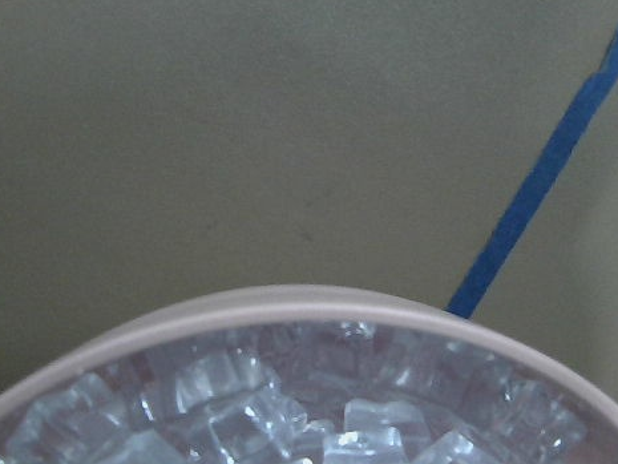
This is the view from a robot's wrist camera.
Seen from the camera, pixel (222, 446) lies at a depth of 16.3 centimeters.
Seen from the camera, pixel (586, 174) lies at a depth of 21.8 centimeters.
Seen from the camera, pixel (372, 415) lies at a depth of 16.4 centimeters.
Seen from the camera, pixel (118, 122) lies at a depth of 19.8 centimeters.
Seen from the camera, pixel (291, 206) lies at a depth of 20.9 centimeters.
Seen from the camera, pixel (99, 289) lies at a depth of 20.8 centimeters.
